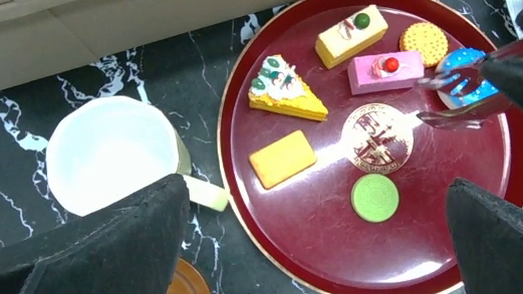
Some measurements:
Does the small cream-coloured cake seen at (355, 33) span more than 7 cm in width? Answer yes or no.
No
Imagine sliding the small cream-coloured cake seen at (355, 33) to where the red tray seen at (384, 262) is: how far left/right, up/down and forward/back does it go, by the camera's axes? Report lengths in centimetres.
2.7 cm to the right, 21.2 cm down, 0.3 cm back
